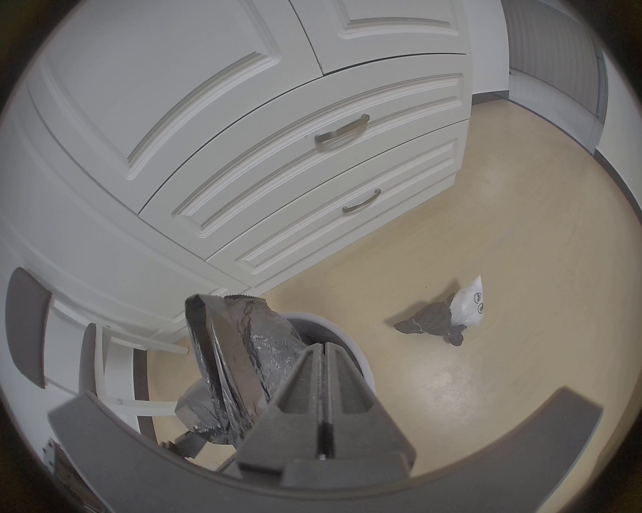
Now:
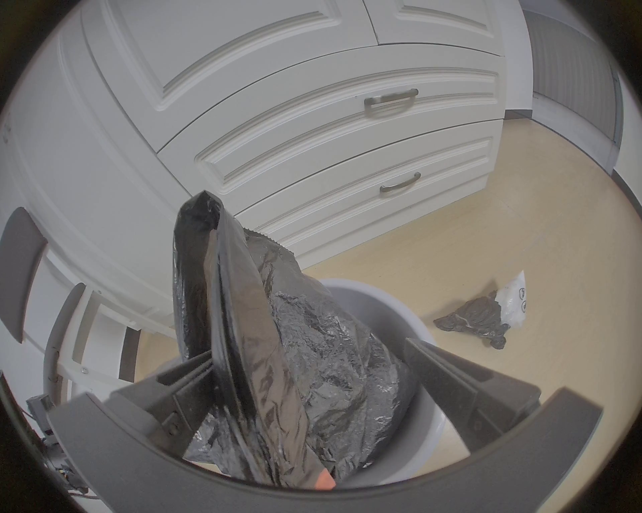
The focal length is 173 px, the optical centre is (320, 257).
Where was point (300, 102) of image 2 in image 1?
[254, 152]
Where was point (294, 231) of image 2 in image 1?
[270, 255]
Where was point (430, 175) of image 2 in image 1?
[392, 188]
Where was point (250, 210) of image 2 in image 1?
[228, 247]
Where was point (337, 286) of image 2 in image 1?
[300, 318]
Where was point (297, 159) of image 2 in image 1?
[261, 201]
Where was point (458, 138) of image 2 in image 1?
[419, 149]
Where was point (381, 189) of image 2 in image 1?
[344, 210]
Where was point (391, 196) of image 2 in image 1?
[354, 213]
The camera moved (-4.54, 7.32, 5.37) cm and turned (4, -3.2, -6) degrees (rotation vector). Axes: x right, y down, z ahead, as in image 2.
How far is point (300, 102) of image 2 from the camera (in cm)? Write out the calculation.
In image 1: (254, 152)
Lens distortion: too large to triangulate
Depth ≈ 20.8 cm
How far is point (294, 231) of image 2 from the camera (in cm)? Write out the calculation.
In image 1: (270, 255)
Lens distortion: small
Without the rotation = (270, 255) rotated by (-4, 3.2, 6) degrees = (280, 262)
Parallax in y = 262 - 231 = 31 px
Pixels from centre = 262 - 257 = 5 px
Depth = (focal length · move down - pixels from centre · move ahead) / parallax = (173 · 7.32 - 5 · 5.37) / 31 = (1266.36 - 26.85) / 31 = 1239.51 / 31 = 40.0 cm
